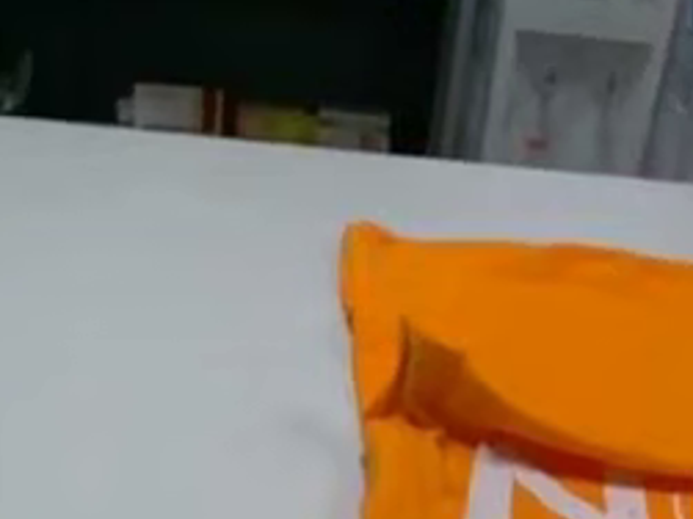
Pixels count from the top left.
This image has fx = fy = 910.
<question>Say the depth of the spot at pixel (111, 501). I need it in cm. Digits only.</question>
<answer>27.0</answer>
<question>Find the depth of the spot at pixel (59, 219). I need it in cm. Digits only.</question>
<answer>48.8</answer>
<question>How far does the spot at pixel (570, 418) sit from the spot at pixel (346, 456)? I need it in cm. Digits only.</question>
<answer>9.1</answer>
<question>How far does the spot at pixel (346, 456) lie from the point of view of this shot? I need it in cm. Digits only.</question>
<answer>30.3</answer>
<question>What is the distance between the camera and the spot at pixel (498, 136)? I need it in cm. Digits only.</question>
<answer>162.9</answer>
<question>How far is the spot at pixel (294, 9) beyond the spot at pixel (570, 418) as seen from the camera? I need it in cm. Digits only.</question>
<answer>154.5</answer>
